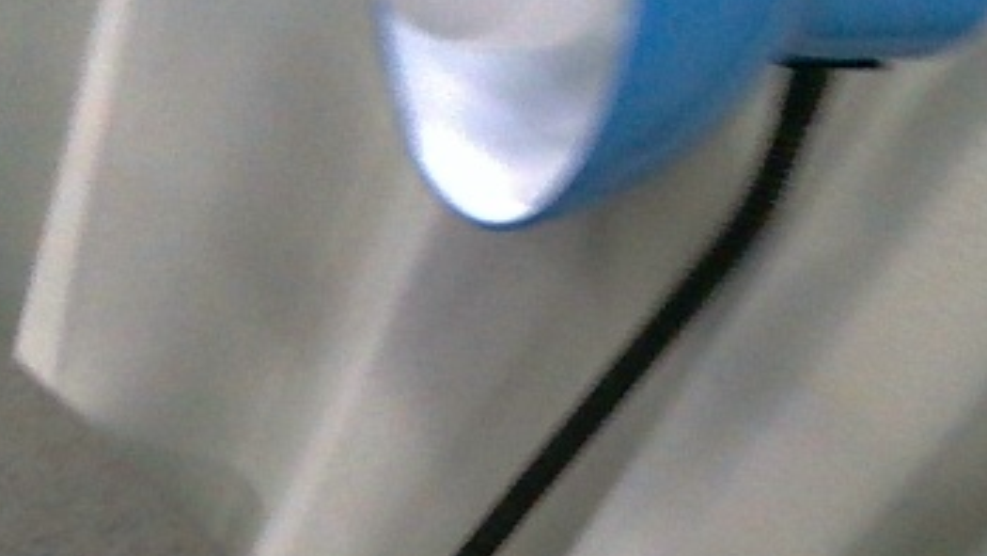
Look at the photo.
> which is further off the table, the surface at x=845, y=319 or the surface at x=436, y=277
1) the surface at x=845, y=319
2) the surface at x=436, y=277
1
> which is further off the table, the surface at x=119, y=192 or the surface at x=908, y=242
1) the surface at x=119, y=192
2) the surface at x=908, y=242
2
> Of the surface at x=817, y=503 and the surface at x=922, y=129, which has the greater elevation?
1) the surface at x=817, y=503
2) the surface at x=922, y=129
2
